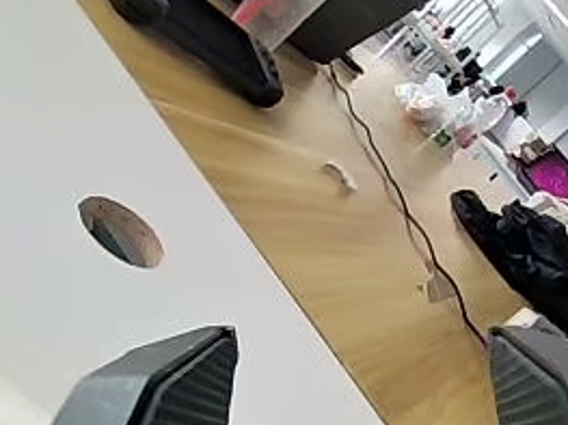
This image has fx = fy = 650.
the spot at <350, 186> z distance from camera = 71.6 centimeters
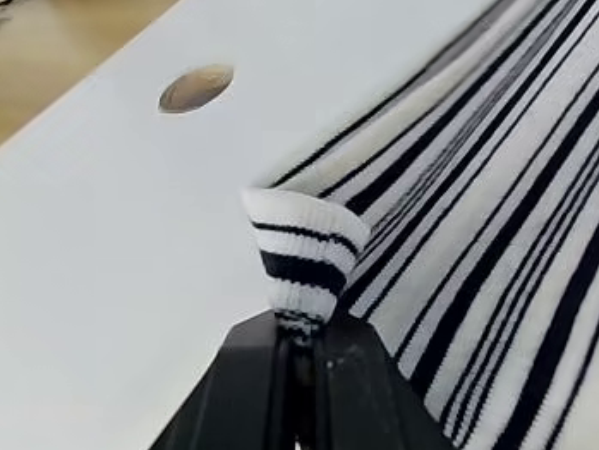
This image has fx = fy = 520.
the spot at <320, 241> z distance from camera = 9.0 centimeters
